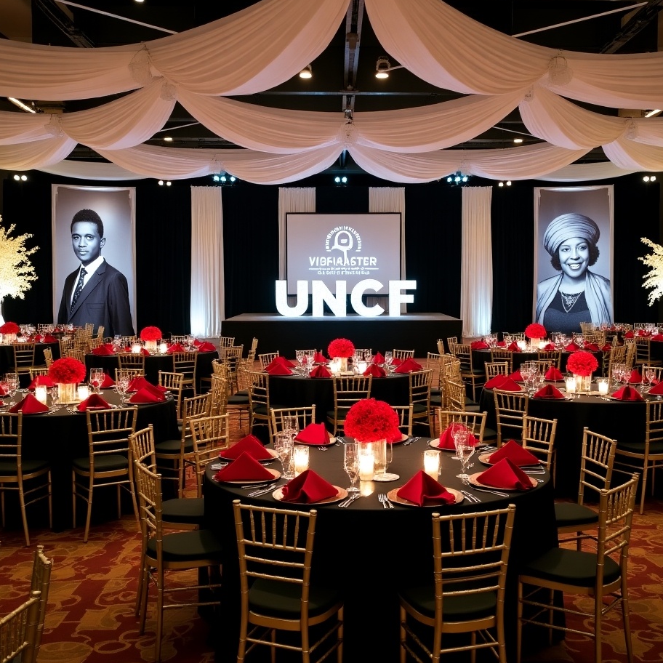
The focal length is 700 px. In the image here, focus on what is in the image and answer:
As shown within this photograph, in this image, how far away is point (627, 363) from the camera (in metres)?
10.2

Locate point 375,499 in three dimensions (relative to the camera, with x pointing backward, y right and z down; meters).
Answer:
(-3.31, 0.21, 0.80)

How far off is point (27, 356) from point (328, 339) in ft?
20.1

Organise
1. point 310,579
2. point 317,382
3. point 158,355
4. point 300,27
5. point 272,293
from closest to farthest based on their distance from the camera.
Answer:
point 310,579, point 300,27, point 317,382, point 158,355, point 272,293

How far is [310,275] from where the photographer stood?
56.4ft

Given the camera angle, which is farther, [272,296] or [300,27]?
[272,296]

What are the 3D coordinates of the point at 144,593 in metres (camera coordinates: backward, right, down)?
(-3.78, -1.01, 1.41)

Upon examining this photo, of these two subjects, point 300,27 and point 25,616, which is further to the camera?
point 300,27

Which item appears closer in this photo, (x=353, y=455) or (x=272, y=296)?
(x=353, y=455)

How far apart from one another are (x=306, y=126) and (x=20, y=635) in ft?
23.2

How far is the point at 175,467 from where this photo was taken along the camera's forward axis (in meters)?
6.15

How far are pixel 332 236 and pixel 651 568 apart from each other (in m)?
13.4

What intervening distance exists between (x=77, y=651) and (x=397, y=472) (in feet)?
6.11

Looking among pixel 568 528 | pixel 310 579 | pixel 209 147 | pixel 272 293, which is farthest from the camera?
pixel 272 293

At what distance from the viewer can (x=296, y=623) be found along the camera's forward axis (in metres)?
2.87

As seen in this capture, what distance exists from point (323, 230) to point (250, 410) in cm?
990

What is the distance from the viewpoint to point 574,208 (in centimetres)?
1733

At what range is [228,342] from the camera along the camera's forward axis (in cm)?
1392

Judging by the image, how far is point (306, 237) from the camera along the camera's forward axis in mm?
17154

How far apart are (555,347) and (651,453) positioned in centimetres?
458

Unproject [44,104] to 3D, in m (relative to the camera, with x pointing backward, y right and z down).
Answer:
(-11.17, -4.57, -3.62)

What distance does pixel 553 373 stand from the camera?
7.20m

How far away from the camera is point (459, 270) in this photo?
1781cm
